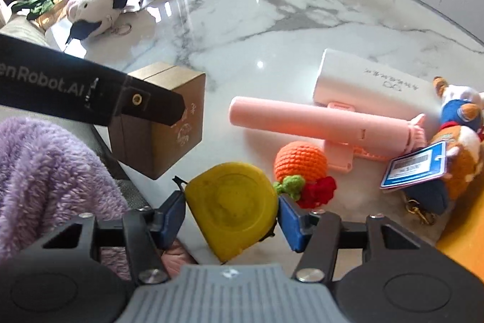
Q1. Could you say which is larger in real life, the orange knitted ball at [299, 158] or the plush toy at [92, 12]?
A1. the plush toy

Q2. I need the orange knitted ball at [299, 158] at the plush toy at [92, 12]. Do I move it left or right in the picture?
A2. left

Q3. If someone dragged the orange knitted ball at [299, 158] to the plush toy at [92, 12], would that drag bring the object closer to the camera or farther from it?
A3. farther

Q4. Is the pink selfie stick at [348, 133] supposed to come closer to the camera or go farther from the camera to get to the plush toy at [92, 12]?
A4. farther

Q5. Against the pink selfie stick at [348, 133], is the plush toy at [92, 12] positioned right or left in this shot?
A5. left

